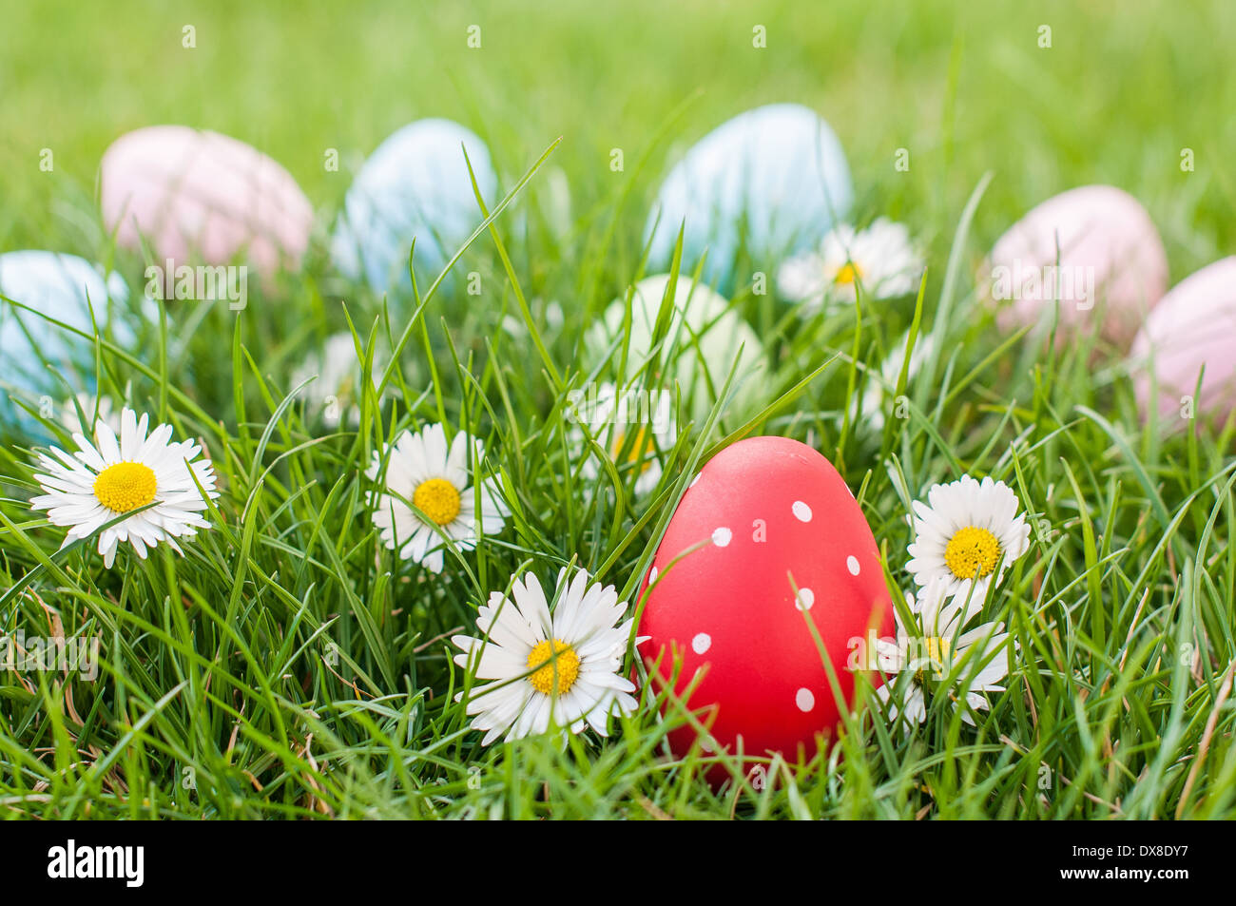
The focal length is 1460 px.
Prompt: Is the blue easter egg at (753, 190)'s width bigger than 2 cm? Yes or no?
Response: Yes.

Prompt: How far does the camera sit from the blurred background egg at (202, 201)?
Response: 33.8 cm.

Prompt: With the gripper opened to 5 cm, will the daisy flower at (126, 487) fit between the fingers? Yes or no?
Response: Yes.

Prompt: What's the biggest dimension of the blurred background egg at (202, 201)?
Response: 5.0 cm.

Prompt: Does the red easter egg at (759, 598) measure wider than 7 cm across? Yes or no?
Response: No.

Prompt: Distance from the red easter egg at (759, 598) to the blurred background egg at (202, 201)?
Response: 18.7 cm.

